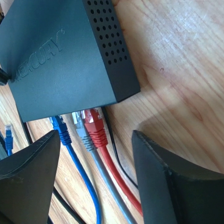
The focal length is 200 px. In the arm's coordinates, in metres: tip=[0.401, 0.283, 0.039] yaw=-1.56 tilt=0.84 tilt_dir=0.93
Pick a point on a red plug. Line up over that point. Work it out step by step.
Red plug: pixel (95, 125)
Where the gripper would land: (101, 131)
Error right in the picture ~ -0.004 m
Error up in the picture ~ 0.005 m
Picture right, in the arm's axes = (cos(yaw), sin(yaw)) = (cos(-1.56), sin(-1.56)) = (0.011, -1.000)
Picture up, in the arm's axes = (-sin(yaw), cos(yaw)) = (1.000, 0.011)
Move = error right * picture right + error up * picture up = -0.004 * (0.011, -1.000) + 0.005 * (1.000, 0.011) = (0.005, 0.004) m
Goal = tip + move = (0.401, 0.283) + (0.005, 0.004) = (0.406, 0.287) m
Distance to move = sqrt(0.005**2 + 0.004**2) = 0.006 m
Already lined up (within 0.02 m)? 0.006 < 0.02, so yes
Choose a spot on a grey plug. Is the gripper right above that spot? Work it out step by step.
Grey plug: pixel (80, 125)
Where the gripper would land: (101, 131)
Error right in the picture ~ -0.020 m
Error up in the picture ~ -0.001 m
Picture right, in the arm's axes = (cos(yaw), sin(yaw)) = (cos(-1.56), sin(-1.56)) = (0.011, -1.000)
Picture up, in the arm's axes = (-sin(yaw), cos(yaw)) = (1.000, 0.011)
Move = error right * picture right + error up * picture up = -0.020 * (0.011, -1.000) + (-0.001) * (1.000, 0.011) = (-0.001, 0.020) m
Goal = tip + move = (0.401, 0.283) + (-0.001, 0.020) = (0.400, 0.303) m
Distance to move = sqrt((-0.001)**2 + 0.020**2) = 0.02002 m
Lined up (within 0.02 m)? 0.02002 >= 0.02, so no
